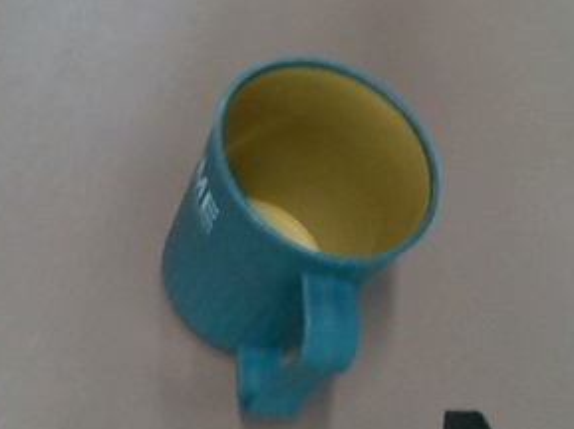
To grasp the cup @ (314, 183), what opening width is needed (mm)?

67 mm wide.

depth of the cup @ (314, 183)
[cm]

Somewhere near 31.4 cm.

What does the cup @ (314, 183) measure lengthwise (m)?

Around 0.114 m, longest side.

